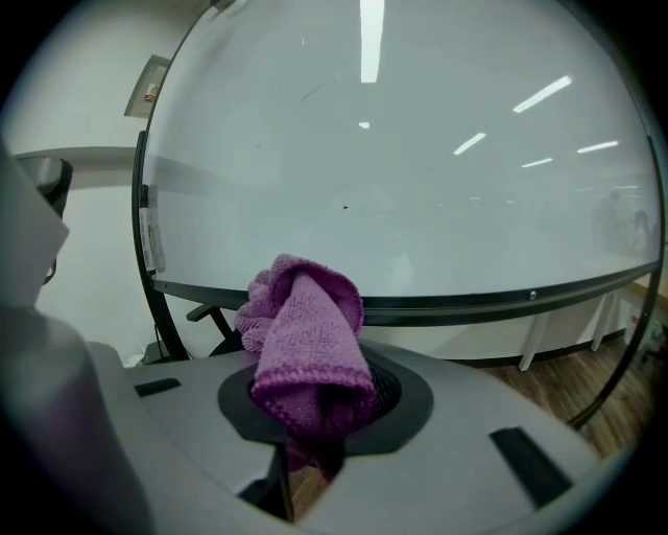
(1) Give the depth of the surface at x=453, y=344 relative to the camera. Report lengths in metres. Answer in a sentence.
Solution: From the look of it, the surface at x=453, y=344 is 0.695 meters from the camera.
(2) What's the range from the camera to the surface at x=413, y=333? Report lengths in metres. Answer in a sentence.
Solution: The picture puts the surface at x=413, y=333 at a depth of 0.721 meters.
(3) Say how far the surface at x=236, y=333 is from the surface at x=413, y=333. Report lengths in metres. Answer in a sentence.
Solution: The surface at x=236, y=333 and the surface at x=413, y=333 are 0.893 meters apart.
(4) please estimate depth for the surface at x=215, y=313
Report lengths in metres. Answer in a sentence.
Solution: From the viewpoint of this photo, the surface at x=215, y=313 is 0.630 meters away.
